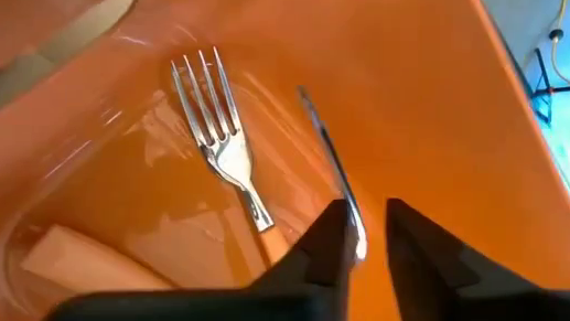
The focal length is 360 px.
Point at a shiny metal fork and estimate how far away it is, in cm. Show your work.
Position in the image: (223, 147)
Opposite edges: (201, 150), (245, 136)
Apparent span = sqrt((245 - 201)^2 + (150 - 136)^2) = 46 px
Physical span: about 2.2 cm
Depth = focal length * physical span / apparent span = 360 * 2.2 / 46 = 17.2 cm
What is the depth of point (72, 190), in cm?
14.9
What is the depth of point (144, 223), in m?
0.16
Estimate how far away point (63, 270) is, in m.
0.14
